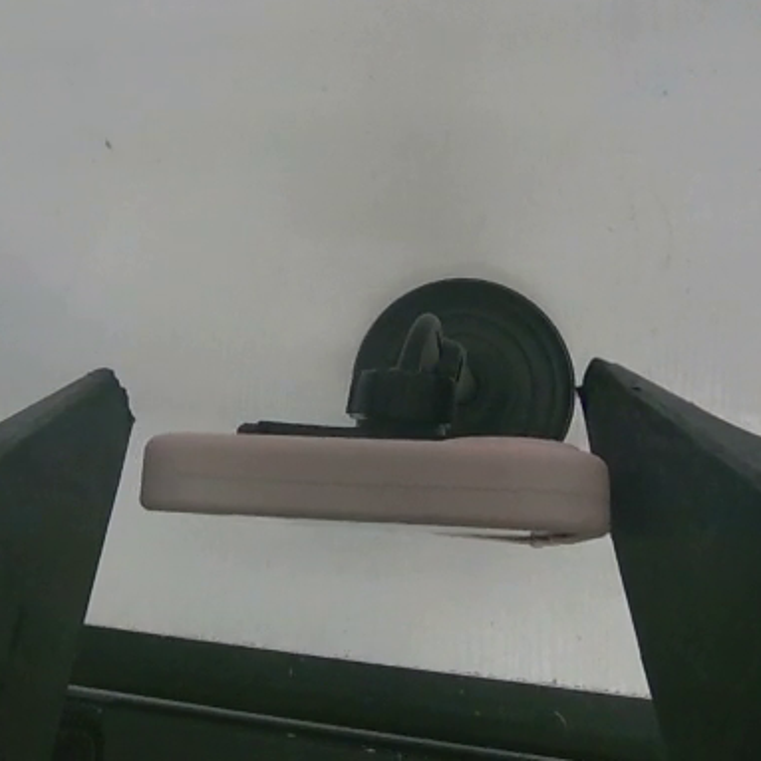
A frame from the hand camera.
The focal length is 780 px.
The Euclidean distance from the gripper fingertips to the pink case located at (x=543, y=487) is 5.2cm.
